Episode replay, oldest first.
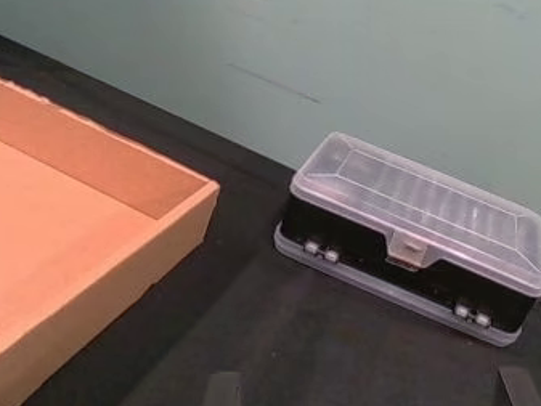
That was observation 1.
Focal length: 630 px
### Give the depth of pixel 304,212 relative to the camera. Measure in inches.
14.3 inches

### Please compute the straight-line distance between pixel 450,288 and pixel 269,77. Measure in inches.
18.0 inches

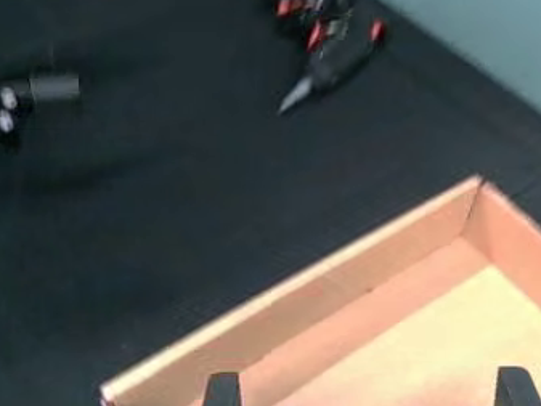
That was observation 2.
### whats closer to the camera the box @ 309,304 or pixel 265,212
the box @ 309,304

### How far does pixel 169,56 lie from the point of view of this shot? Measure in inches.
17.0 inches

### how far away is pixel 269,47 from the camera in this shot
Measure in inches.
17.6 inches

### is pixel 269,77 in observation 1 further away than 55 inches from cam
no

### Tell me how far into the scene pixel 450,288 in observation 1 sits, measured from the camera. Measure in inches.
14.0 inches

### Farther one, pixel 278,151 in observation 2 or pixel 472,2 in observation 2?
pixel 472,2 in observation 2

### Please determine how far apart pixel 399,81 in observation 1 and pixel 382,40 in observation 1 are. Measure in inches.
1.9 inches

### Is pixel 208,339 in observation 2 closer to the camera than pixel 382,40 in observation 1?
yes

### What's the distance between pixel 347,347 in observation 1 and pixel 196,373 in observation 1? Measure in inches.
3.3 inches

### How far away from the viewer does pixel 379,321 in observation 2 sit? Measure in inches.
11.9 inches

